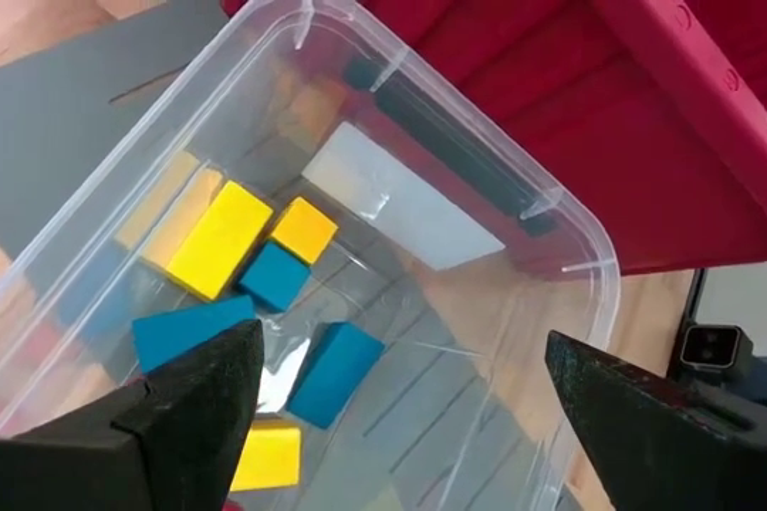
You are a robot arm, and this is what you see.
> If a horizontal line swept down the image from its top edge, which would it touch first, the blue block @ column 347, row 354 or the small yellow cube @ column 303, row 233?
the small yellow cube
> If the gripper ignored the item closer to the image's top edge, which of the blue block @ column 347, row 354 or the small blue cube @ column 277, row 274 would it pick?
the blue block
